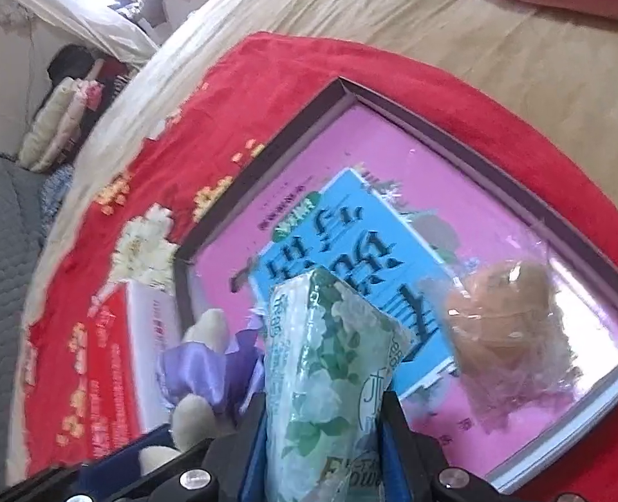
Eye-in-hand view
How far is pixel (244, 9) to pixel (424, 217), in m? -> 0.943 m
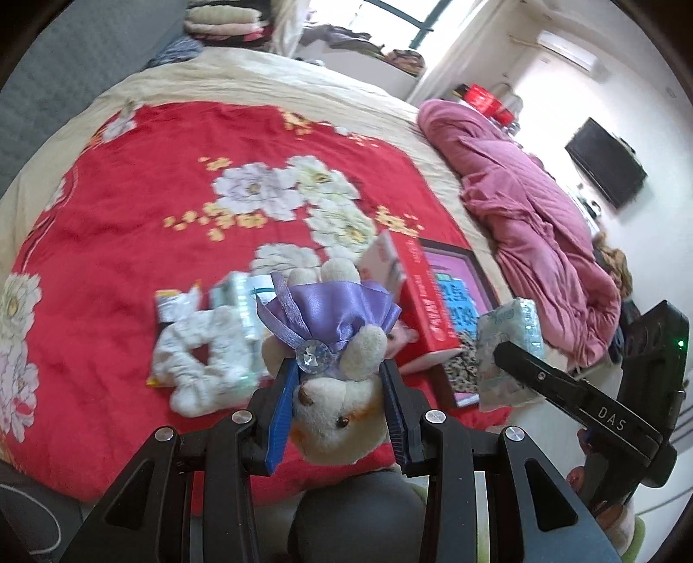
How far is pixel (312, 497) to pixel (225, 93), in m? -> 0.976 m
